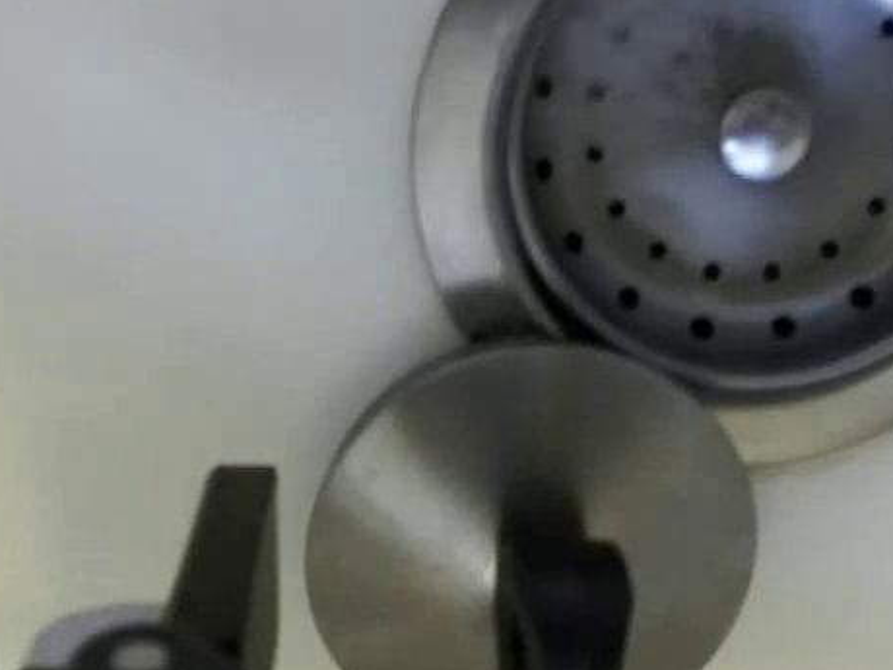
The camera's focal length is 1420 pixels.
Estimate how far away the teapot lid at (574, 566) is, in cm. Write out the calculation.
Physical span ≈ 7.4 cm
Endpoints: (332, 462), (728, 632)
Span in pixels = sqrt((728 - 332)^2 + (632 - 462)^2) = 431 px
Depth = focal length * physical span / span in pixels = 1420 * 7.4 / 431 = 24.4 cm
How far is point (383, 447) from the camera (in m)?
0.23
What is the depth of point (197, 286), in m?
0.22
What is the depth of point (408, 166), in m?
0.22
